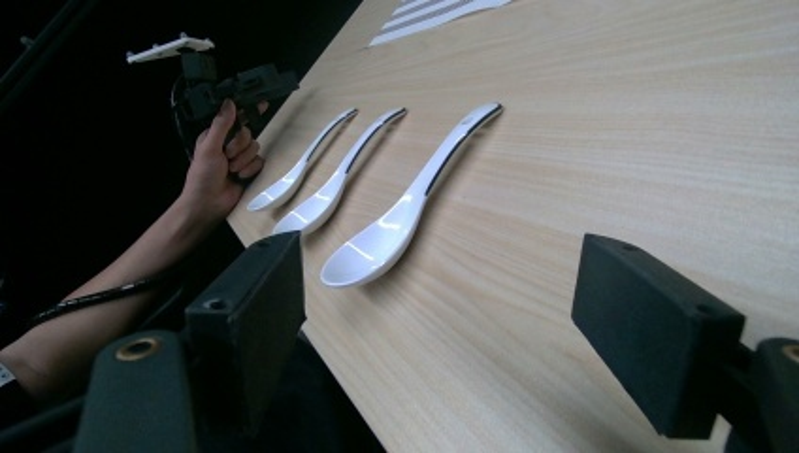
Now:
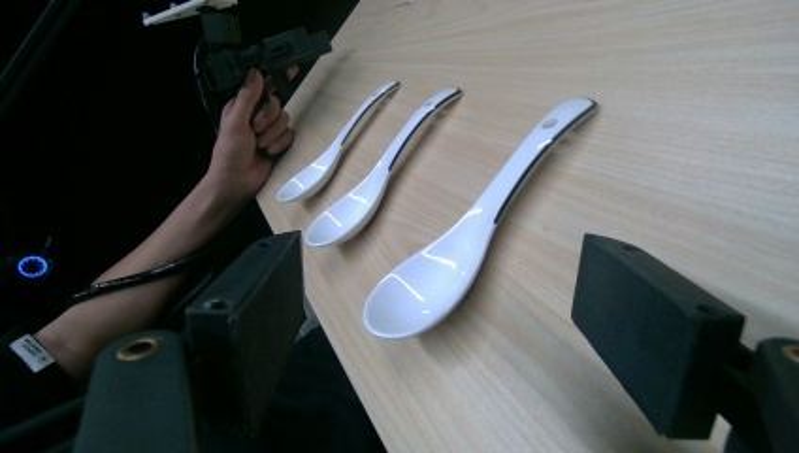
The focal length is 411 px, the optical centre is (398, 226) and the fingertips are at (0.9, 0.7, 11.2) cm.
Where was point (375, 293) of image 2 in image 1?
[332, 258]
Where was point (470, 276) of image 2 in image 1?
[406, 234]
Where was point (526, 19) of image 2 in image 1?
[456, 53]
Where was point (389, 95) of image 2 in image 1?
[348, 119]
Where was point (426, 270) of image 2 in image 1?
[375, 236]
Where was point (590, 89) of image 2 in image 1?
[499, 97]
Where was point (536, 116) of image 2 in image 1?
[459, 120]
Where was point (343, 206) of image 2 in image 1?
[308, 205]
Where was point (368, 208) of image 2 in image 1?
[329, 203]
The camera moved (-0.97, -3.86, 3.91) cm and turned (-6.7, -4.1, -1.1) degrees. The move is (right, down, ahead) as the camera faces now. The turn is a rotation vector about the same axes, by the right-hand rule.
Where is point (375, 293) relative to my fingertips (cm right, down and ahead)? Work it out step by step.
In image 1: (332, 258)
Lens distortion: small
Corrected for the turn = (332, 258) rotated by (6.7, 4.1, 1.1) degrees = (362, 209)
Disparity in y = 209 - 293 = -84 px
Pixels from centre = 209 - 226 = -17 px
Depth = (focal length · move down - pixels from centre · move ahead) / disparity = (411 · (-3.86) - (-17) · 3.91) / (-84) = (-1586.46 - (-66.47)) / (-84) = -1519.99 / (-84) = 18.1 cm
Right of the camera = (x - centre x) · depth / focal length = (375 - 398) · 18.1 / 411 = -1.0 cm
Down from the camera = (y - centre y) · depth / focal length = (293 - 226) · 18.1 / 411 = 3.0 cm
Offset = (right, down, depth) - fingertips = (-1.0, 3.0, 18.1) - (0.9, 0.7, 11.2) = (-1.9, 2.3, 6.9) cm
Between the fingers? no
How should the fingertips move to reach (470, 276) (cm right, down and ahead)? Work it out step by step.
In image 1: (406, 234)
Lens distortion: small
Corrected for the turn = (406, 234) rotated by (6.7, 4.1, 1.1) degrees = (436, 186)
Disparity in y = 186 - 276 = -90 px
Pixels from centre = 186 - 226 = -40 px
Depth = (focal length · move down - pixels from centre · move ahead) / disparity = (411 · (-3.86) - (-40) · 3.91) / (-90) = (-1586.46 - (-156.4)) / (-90) = -1430.06 / (-90) = 15.9 cm
Right of the camera = (x - centre x) · depth / focal length = (470 - 398) · 15.9 / 411 = 2.8 cm
Down from the camera = (y - centre y) · depth / focal length = (276 - 226) · 15.9 / 411 = 1.9 cm
Offset = (right, down, depth) - fingertips = (2.8, 1.9, 15.9) - (0.9, 0.7, 11.2) = (1.9, 1.2, 4.7) cm
Between the fingers? no
